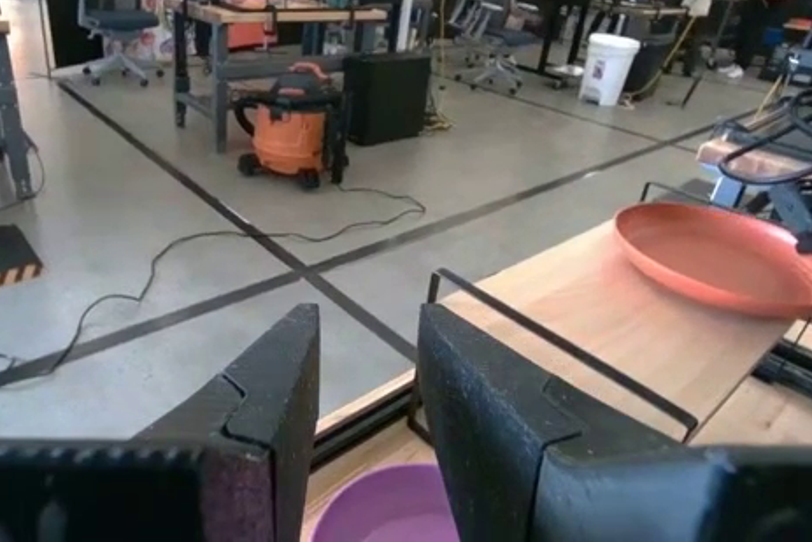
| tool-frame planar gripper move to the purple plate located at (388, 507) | 40 millimetres right, 310 millimetres down |
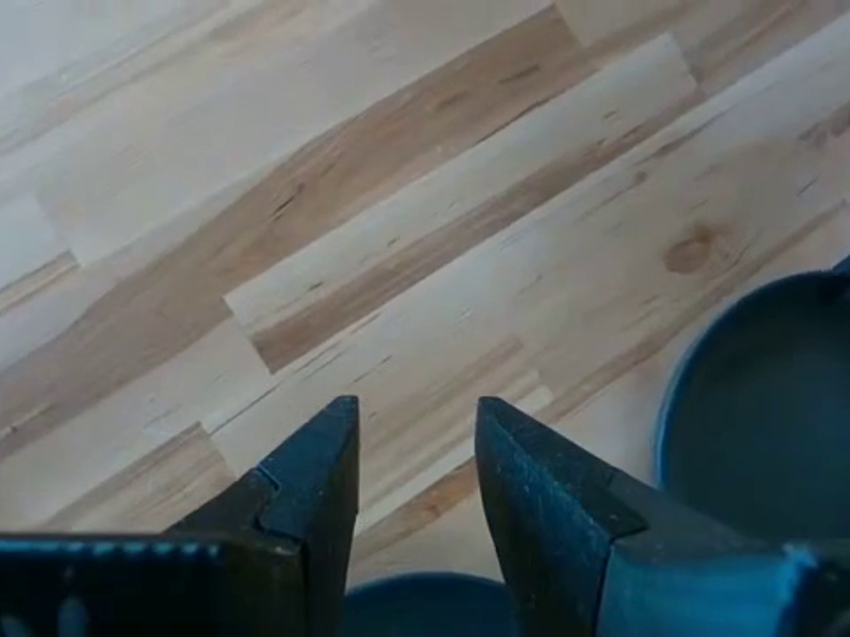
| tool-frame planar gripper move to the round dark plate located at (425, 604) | 14 millimetres right, 155 millimetres down |
